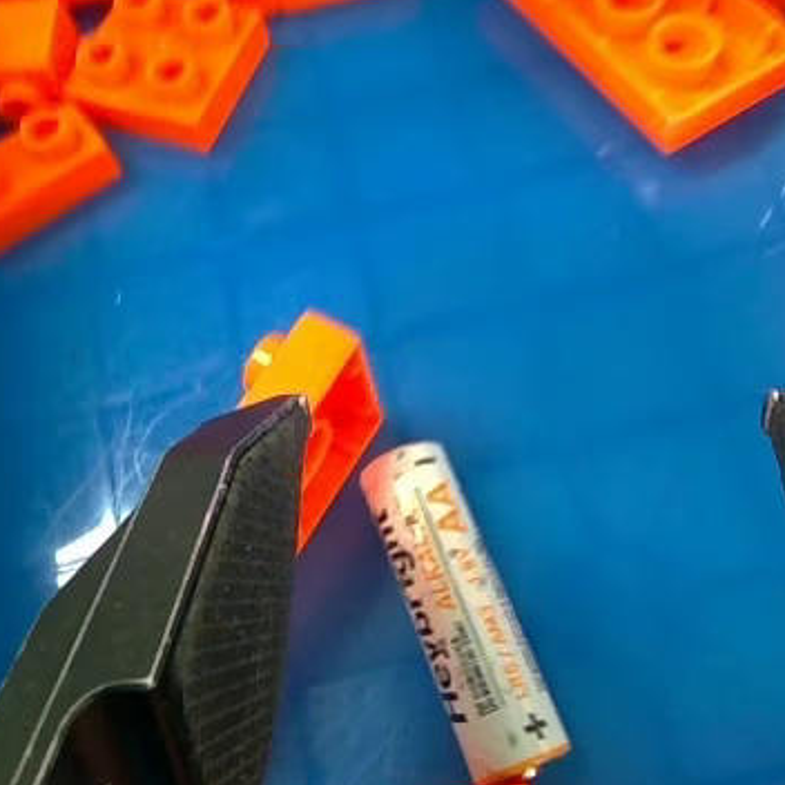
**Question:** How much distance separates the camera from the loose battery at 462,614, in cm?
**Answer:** 12 cm

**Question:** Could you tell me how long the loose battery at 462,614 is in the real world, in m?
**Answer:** 0.05 m

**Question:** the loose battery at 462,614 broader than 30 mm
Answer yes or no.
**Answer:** No

